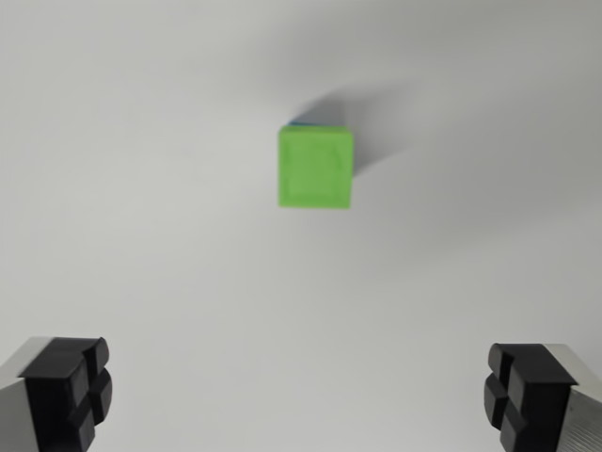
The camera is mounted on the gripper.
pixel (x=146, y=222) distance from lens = 46.3 cm
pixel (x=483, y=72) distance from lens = 41.7 cm
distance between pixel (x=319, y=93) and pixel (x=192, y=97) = 11.3 cm
